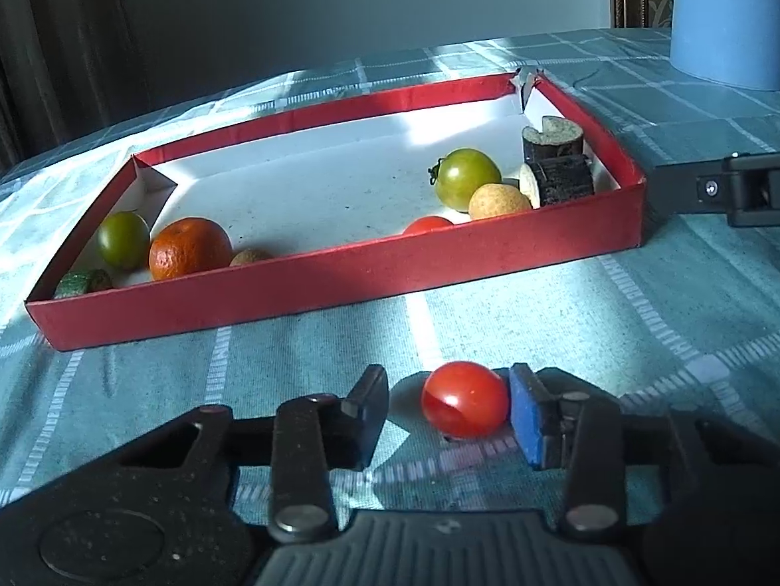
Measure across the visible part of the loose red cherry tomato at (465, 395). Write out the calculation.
True size ≈ 2.5 cm
Edge pixels: (465, 361), (465, 439)
Apparent size = 439 - 361 = 78 px
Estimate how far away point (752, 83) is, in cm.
43.0
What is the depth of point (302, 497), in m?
0.065
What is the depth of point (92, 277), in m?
0.199
